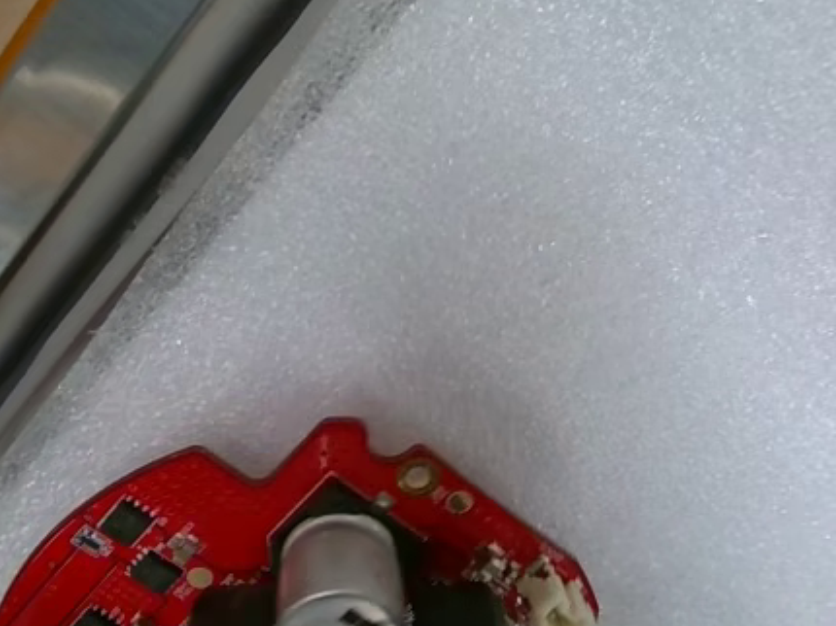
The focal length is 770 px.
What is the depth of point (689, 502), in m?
0.118
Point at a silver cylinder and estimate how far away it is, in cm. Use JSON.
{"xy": [337, 601], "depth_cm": 8.9}
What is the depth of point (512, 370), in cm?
11.0
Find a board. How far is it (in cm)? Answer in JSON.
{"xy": [127, 560], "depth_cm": 10.8}
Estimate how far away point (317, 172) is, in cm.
10.1
